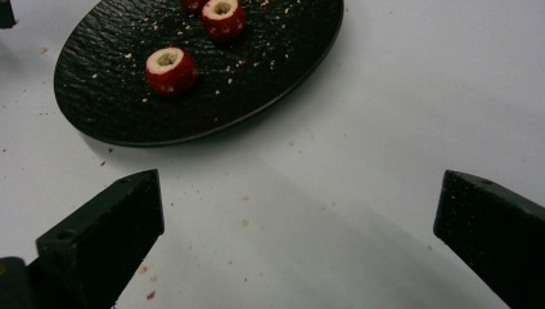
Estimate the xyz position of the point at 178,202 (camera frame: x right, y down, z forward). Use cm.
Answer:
(-5.2, 2.7, 15.3)

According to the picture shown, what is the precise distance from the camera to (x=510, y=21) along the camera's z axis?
0.172m

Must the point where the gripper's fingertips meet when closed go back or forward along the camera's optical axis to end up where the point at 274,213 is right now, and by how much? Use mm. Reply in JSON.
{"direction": "forward", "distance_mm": 28}

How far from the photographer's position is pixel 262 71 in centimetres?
17.4

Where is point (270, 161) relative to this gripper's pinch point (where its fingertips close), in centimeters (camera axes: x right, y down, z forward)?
(-1.0, -0.2, 4.3)

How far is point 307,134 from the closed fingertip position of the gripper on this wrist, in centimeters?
5.2

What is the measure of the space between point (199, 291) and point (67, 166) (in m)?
0.127

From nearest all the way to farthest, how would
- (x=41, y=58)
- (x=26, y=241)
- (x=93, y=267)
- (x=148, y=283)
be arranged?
(x=93, y=267) → (x=148, y=283) → (x=26, y=241) → (x=41, y=58)

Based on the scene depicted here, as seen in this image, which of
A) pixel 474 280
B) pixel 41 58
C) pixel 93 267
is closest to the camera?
pixel 93 267

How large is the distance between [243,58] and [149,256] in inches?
5.21

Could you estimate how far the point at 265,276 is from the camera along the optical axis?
12.6 cm

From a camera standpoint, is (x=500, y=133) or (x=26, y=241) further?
(x=26, y=241)

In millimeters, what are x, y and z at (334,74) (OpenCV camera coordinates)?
(40, -51, 178)

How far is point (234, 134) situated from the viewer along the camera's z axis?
0.169 metres

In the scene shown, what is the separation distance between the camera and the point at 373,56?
180 millimetres

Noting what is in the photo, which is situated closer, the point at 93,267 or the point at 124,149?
the point at 93,267

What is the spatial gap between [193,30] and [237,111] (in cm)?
10.7

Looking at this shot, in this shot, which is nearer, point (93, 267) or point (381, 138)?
point (93, 267)

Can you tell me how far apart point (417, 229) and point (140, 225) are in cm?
11.2

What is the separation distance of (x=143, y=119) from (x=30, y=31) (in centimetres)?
23.1

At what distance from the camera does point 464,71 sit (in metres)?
0.161

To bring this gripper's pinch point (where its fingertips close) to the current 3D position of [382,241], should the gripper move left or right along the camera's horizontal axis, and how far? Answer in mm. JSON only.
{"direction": "right", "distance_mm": 40}

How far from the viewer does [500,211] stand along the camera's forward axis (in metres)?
0.065

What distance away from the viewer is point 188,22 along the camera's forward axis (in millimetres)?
222

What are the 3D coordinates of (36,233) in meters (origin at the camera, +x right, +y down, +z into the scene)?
(-0.136, 0.046, 0.160)

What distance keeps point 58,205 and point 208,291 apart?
0.113 metres

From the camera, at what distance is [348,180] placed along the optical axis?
0.463ft
